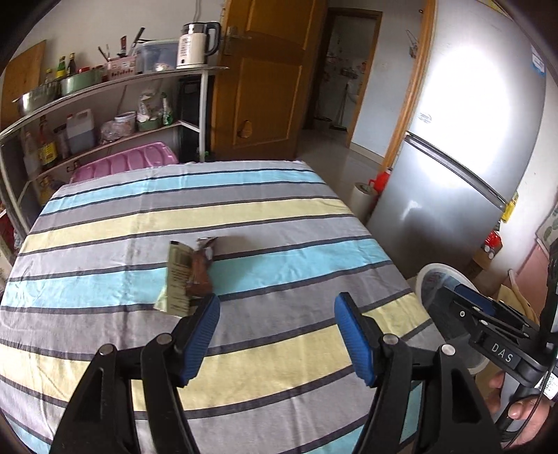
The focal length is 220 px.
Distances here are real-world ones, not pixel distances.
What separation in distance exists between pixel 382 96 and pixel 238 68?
176.4 centimetres

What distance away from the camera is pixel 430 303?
0.392 m

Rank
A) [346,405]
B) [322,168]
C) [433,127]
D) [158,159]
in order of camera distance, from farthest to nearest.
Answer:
[322,168], [158,159], [433,127], [346,405]

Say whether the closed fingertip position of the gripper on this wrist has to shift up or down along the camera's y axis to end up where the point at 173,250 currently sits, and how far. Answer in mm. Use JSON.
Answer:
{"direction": "up", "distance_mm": 24}

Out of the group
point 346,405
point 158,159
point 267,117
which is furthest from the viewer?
point 267,117

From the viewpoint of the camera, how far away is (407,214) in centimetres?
73.2

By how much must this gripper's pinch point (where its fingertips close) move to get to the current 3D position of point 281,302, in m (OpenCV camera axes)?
(0.006, 0.026, 0.073)

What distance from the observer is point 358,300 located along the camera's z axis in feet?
0.710

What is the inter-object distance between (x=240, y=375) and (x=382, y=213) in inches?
33.67

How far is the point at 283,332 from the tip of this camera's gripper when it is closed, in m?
0.070

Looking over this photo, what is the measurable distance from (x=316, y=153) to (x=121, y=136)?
1726 mm

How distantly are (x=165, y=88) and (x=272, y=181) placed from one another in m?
1.145

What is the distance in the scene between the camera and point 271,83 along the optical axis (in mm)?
1092

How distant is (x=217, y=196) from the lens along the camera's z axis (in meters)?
0.316

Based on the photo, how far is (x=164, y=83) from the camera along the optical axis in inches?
34.25

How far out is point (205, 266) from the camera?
0.197 metres

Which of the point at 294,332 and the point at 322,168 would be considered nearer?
the point at 294,332

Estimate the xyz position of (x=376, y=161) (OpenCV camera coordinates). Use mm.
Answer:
(1182, -927, 2216)

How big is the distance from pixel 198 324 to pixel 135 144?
4.132 ft

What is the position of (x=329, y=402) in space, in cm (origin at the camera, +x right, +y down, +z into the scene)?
(4.4, 13.3, 13.5)

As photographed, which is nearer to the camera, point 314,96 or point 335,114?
point 314,96

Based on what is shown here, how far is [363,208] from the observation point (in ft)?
3.378

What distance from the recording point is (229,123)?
1.106 m

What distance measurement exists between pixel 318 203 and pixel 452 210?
616 millimetres

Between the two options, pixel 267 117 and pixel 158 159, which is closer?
pixel 158 159

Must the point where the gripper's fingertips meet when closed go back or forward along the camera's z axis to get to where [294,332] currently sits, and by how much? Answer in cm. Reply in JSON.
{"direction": "forward", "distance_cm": 5.2}

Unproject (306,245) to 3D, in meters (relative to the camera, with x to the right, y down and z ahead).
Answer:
(0.038, 0.007, 0.266)
